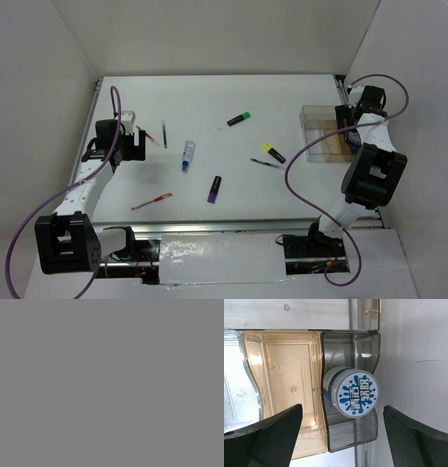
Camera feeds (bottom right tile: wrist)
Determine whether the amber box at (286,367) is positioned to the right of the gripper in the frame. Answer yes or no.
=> no
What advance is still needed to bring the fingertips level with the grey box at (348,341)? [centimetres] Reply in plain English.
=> Around 13.4 cm forward.
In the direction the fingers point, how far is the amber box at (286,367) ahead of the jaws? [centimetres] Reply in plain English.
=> Looks like 8.8 cm.
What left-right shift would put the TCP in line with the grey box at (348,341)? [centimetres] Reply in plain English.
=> Estimate: 0.6 cm to the right.
